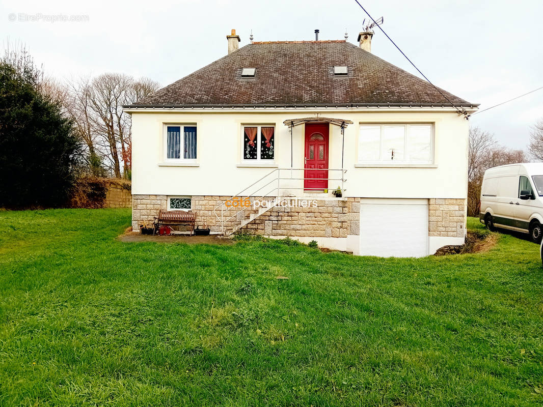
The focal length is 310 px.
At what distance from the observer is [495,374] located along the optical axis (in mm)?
3357

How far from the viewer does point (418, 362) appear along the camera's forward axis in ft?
11.4

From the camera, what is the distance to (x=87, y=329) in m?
3.99

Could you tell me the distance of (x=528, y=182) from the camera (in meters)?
10.8

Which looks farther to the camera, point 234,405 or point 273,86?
point 273,86

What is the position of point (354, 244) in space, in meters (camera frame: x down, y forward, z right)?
(1.59, 11.88, 3.22)

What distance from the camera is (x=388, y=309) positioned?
4984 millimetres

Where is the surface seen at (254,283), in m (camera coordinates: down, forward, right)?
(1.57, 5.98, -0.33)

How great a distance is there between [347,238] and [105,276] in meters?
8.46

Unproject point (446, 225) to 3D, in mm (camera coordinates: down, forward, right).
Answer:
(855, 11797, 6754)

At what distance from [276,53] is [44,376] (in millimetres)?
16265

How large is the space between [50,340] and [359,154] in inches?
437

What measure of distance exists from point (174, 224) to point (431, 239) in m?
9.94

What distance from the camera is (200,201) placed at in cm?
1232

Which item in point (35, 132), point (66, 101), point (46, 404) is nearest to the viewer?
point (46, 404)

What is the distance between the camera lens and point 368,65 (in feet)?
47.3

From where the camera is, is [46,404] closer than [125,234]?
Yes

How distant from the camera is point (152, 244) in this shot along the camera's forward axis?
9617 mm

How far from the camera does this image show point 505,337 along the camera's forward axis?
4.14 meters

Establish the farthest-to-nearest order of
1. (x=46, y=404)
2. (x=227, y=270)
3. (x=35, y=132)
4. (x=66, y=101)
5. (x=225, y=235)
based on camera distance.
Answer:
(x=66, y=101) > (x=35, y=132) > (x=225, y=235) > (x=227, y=270) > (x=46, y=404)

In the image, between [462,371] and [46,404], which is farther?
[462,371]

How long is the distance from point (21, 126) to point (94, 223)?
631 cm

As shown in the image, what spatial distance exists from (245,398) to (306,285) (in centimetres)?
341
